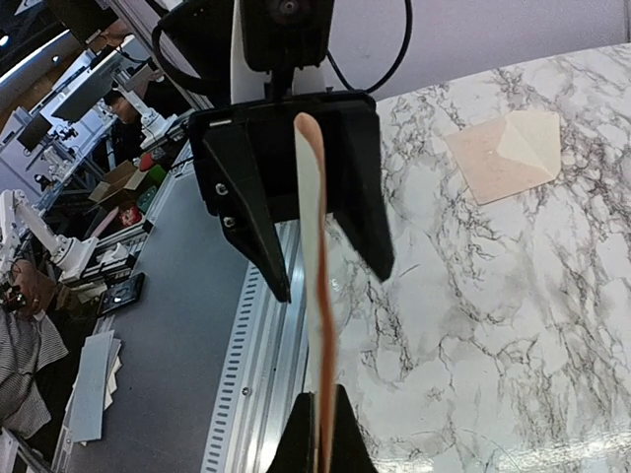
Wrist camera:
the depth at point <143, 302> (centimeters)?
62
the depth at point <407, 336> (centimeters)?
34
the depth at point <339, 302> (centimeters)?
41
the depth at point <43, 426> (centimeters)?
64
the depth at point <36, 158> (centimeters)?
255
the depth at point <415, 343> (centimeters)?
33
